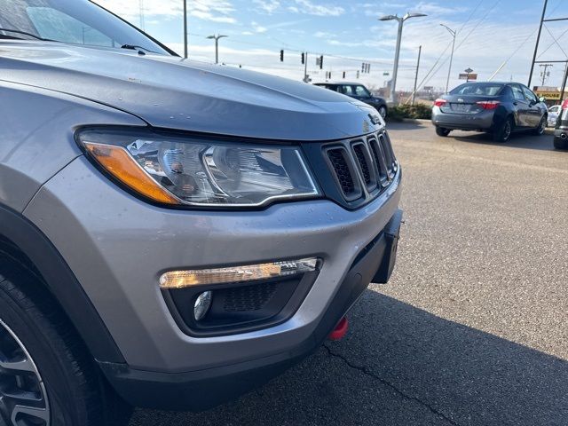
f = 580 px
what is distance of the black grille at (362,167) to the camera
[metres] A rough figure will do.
1.7 m.
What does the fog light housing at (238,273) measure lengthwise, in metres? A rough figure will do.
0.4 m.
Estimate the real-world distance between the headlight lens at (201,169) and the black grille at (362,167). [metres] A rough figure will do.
0.6 m.
